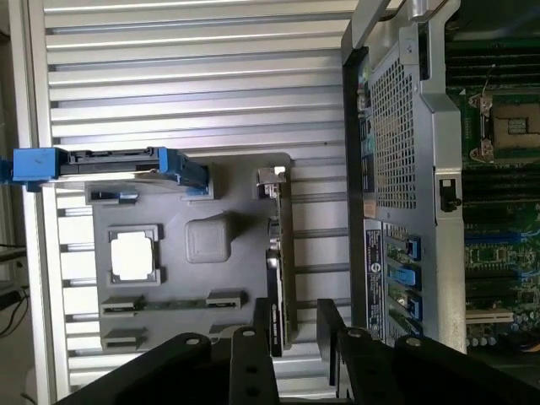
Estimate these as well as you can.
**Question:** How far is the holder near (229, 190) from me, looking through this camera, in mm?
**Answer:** 360 millimeters.

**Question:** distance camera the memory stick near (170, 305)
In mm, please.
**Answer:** 350 millimeters.

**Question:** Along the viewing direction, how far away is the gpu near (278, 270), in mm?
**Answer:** 288 millimeters.

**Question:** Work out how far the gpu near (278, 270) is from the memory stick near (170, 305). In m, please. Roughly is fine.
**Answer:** 0.14 meters.

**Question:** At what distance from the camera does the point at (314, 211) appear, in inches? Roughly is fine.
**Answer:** 14 inches.

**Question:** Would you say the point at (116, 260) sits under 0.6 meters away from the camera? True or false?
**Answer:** True.

